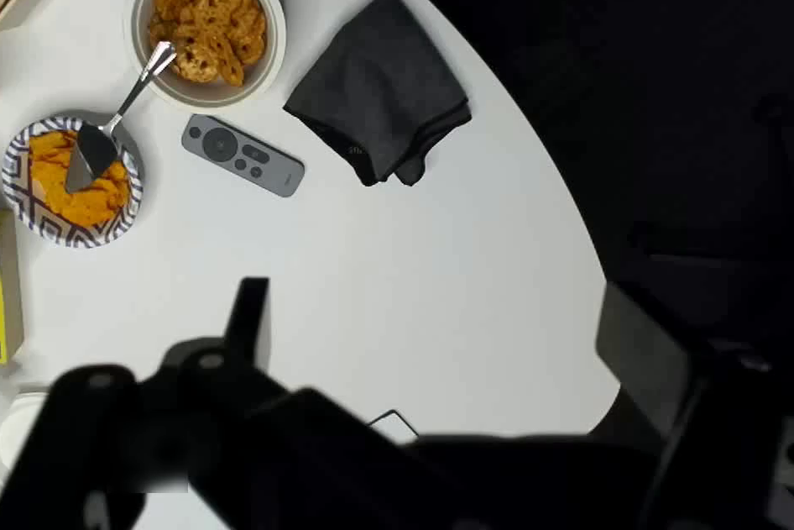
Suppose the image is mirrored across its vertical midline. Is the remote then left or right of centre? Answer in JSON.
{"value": "right"}
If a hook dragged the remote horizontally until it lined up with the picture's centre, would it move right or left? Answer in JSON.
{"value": "right"}
